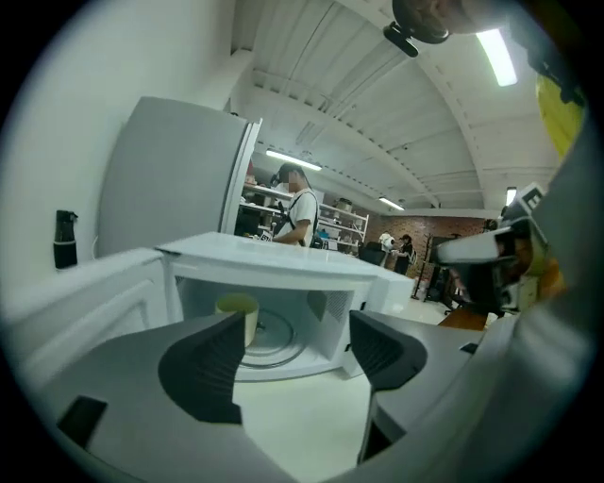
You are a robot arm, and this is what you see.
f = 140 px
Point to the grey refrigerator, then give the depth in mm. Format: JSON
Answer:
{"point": [175, 189], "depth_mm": 394}
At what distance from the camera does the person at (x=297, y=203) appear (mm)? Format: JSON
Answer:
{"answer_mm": 1097}
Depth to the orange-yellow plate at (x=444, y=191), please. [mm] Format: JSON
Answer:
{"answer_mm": null}
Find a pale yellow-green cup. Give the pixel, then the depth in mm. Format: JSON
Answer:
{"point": [250, 325], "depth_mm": 246}
